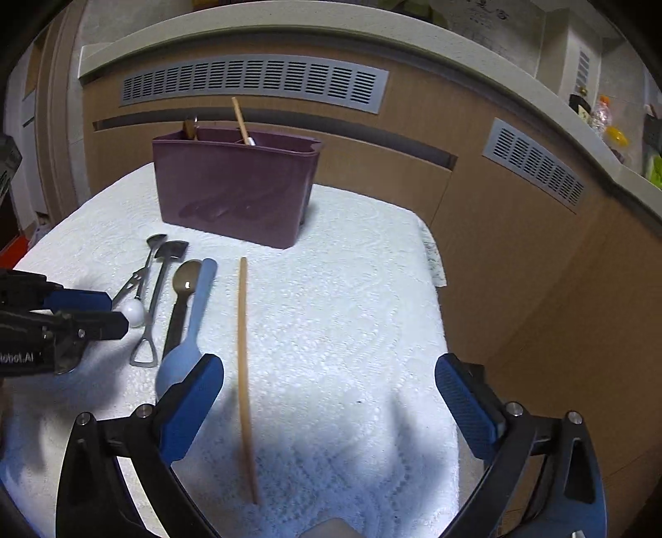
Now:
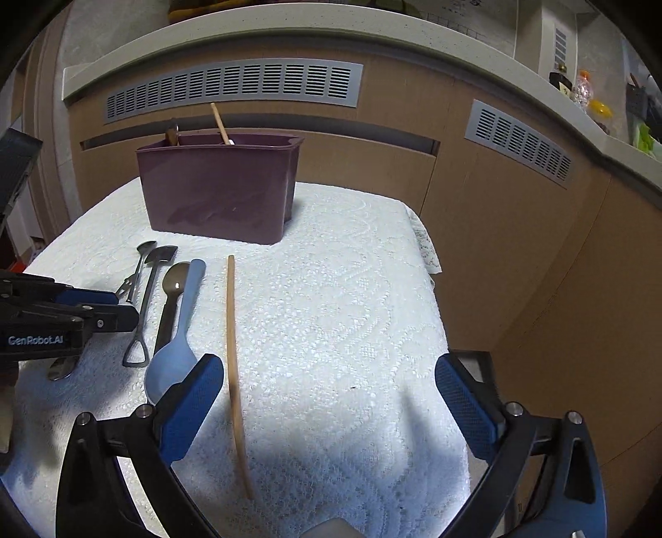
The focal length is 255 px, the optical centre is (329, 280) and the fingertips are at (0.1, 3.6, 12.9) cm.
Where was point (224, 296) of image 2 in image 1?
[235, 300]
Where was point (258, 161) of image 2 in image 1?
[279, 165]
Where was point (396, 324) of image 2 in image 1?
[403, 341]
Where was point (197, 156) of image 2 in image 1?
[214, 152]
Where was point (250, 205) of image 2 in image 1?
[263, 205]
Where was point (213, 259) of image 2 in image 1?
[224, 260]
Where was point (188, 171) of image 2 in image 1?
[203, 165]
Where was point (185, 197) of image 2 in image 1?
[199, 192]
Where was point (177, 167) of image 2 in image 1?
[192, 161]
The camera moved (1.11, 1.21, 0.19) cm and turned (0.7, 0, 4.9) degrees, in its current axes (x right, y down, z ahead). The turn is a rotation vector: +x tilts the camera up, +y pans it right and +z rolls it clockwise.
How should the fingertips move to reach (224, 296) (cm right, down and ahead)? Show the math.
Match in image 1: (235, 300)
Lens distortion: too large to triangulate
Depth ≈ 19.7 cm
Right of the camera ≈ -8.7 cm
Down from the camera ≈ 1.3 cm
From the fingertips = (right, down, depth) - fingertips = (-8.7, 1.3, 19.7) - (0.1, 3.6, 12.9) = (-8.8, -2.3, 6.8) cm
Between the fingers? no
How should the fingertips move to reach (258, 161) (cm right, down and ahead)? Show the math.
Match in image 1: (279, 165)
Lens distortion: too large to triangulate
Depth ≈ 20.2 cm
Right of the camera ≈ -6.3 cm
Down from the camera ≈ -10.6 cm
From the fingertips = (right, down, depth) - fingertips = (-6.3, -10.6, 20.2) - (0.1, 3.6, 12.9) = (-6.4, -14.2, 7.3) cm
Between the fingers? no
